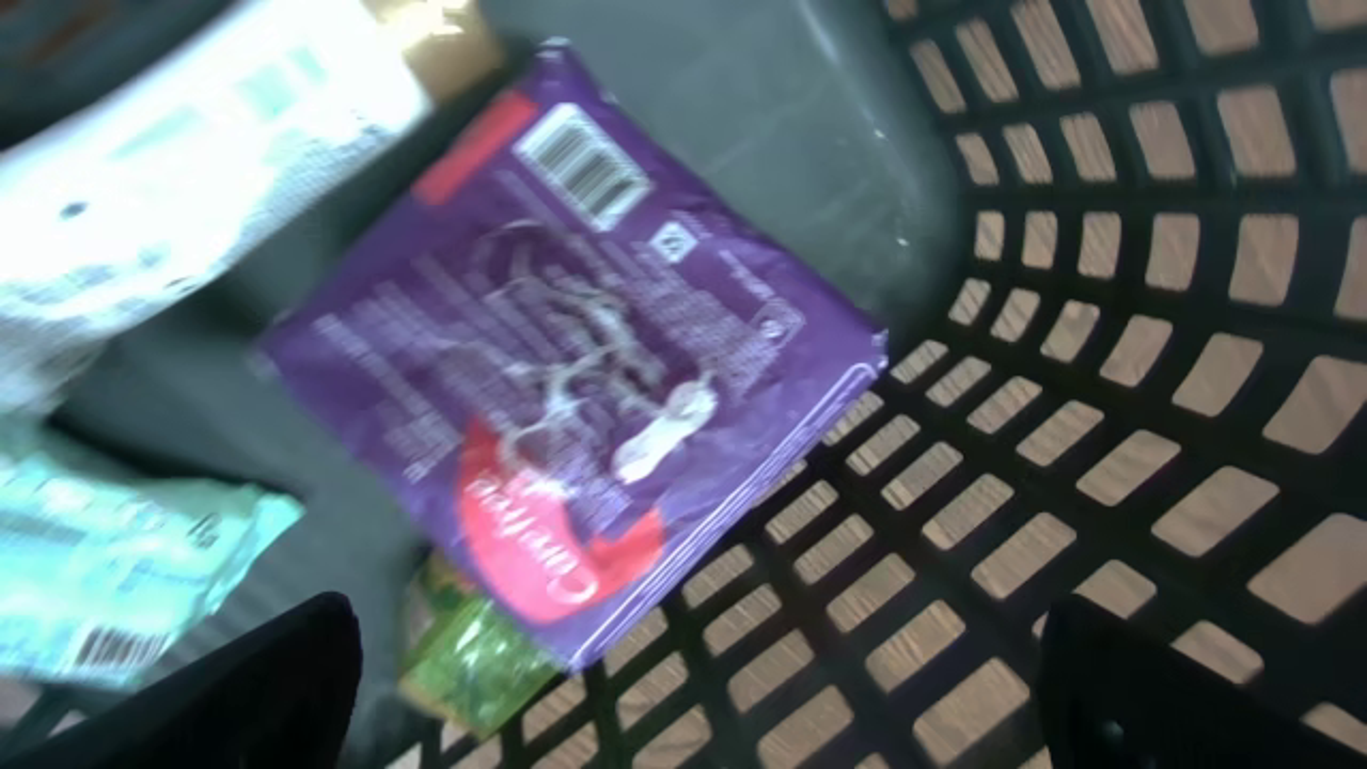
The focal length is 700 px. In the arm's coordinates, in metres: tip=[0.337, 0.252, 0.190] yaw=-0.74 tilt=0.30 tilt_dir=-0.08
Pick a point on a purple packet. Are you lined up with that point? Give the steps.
Purple packet: pixel (577, 406)
Going straight down, the gripper lands at: (604, 436)
Offset right in the picture ≈ -0.005 m
Offset up in the picture ≈ 0.006 m
Picture right, in the arm's axes = (cos(yaw), sin(yaw)) = (cos(-0.74), sin(-0.74)) = (0.738, -0.674)
Picture up, in the arm's axes = (-sin(yaw), cos(yaw)) = (0.674, 0.738)
Move = offset right × picture right + offset up × picture up = -0.005 × (0.738, -0.674) + 0.006 × (0.674, 0.738) = (0.000, 0.008) m
Target = tip + move = (0.337, 0.252) + (0.000, 0.008) = (0.337, 0.260) m
Distance to move = √(0.000² + 0.008²) = 0.008 m
Lined up (within 0.02 m)? 0.008 < 0.02, so yes
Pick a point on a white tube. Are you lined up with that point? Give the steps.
White tube: pixel (174, 148)
Going straight down, the gripper lands at: (604, 436)
Offset right in the picture ≈ -0.100 m
Offset up in the picture ≈ 0.069 m
Picture right, in the arm's axes = (cos(yaw), sin(yaw)) = (cos(-0.74), sin(-0.74)) = (0.738, -0.674)
Picture up, in the arm's axes = (-sin(yaw), cos(yaw)) = (0.674, 0.738)
Move = offset right × picture right + offset up × picture up = -0.100 × (0.738, -0.674) + 0.069 × (0.674, 0.738) = (-0.027, 0.118) m
Target = tip + move = (0.337, 0.252) + (-0.027, 0.118) = (0.310, 0.370) m
Distance to move = √((-0.027)² + 0.118²) = 0.121 m
Lined up (within 0.02 m)? 0.121 ≥ 0.02, so no
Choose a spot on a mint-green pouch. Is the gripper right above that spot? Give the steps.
Mint-green pouch: pixel (107, 567)
Going straight down, the gripper lands at: (604, 436)
Offset right in the picture ≈ -0.144 m
Offset up in the picture ≈ -0.052 m
Picture right, in the arm's axes = (cos(yaw), sin(yaw)) = (cos(-0.74), sin(-0.74)) = (0.738, -0.674)
Picture up, in the arm's axes = (-sin(yaw), cos(yaw)) = (0.674, 0.738)
Move = offset right × picture right + offset up × picture up = -0.144 × (0.738, -0.674) + (-0.052) × (0.674, 0.738) = (-0.141, 0.059) m
Target = tip + move = (0.337, 0.252) + (-0.141, 0.059) = (0.196, 0.311) m
Distance to move = √((-0.141)² + 0.059²) = 0.153 m
Lined up (within 0.02 m)? 0.153 ≥ 0.02, so no
